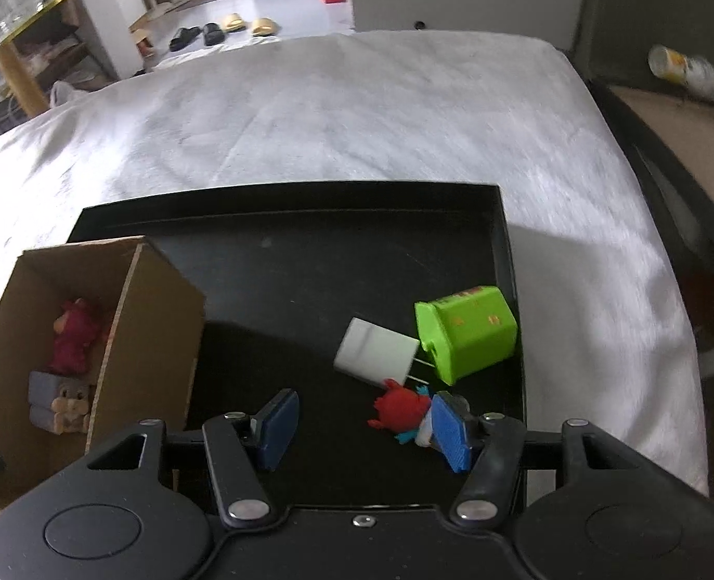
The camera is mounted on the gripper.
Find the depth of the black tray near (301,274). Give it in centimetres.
29.8 centimetres
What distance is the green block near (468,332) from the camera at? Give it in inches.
8.5 inches
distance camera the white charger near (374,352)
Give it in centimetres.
24.4 centimetres
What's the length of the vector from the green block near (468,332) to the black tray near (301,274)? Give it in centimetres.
13.9 centimetres
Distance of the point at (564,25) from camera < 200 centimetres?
yes
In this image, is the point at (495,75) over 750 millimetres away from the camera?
no
